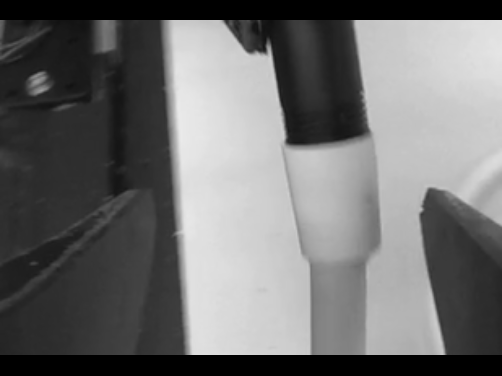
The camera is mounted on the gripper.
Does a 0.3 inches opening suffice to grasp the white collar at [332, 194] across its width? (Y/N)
N
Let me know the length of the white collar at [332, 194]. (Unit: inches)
about 1 inch
